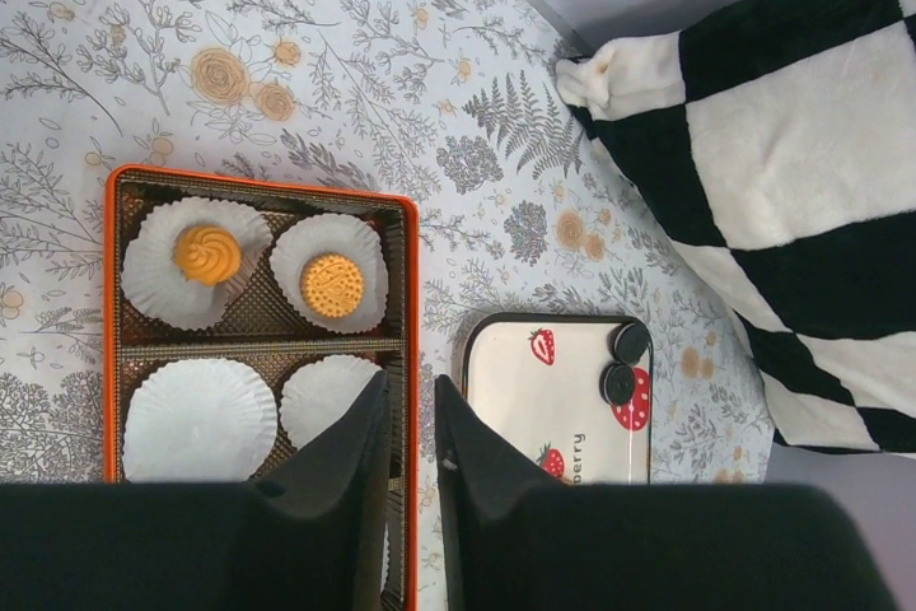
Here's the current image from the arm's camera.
L/R offset to the orange swirl cookie at (209, 252) from the tips?
13.6 centimeters left
Would you say the round golden cookie at (332, 283) is left or right of the gripper?
left
Along the gripper's pointing direction, would the orange swirl cookie at (209, 252) lie beyond a 30 centimeters advance? Yes or no?
no
